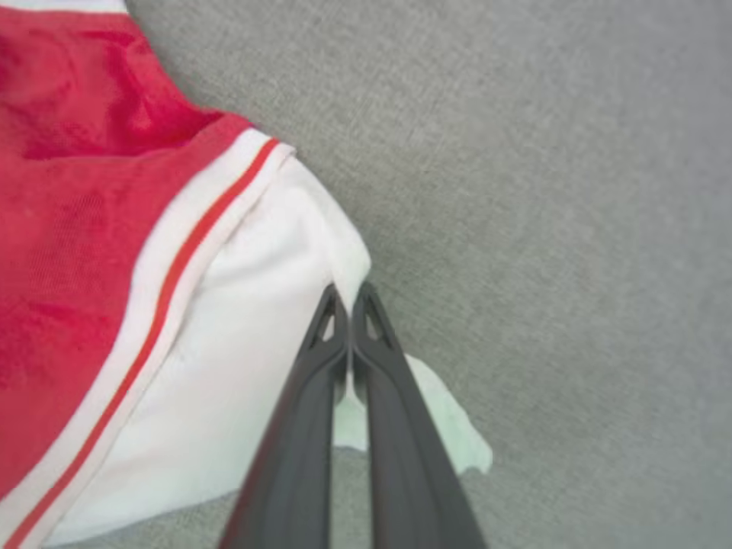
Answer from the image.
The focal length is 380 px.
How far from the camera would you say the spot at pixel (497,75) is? 145 mm
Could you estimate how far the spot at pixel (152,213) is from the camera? 117 mm
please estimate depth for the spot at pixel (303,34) 128 mm
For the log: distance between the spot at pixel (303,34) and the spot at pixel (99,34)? 69 mm
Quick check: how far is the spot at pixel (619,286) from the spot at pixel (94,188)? 203 mm
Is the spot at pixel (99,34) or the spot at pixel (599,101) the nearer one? The spot at pixel (99,34)
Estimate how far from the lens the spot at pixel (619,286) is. 160 mm
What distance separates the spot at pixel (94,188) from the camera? 114 mm
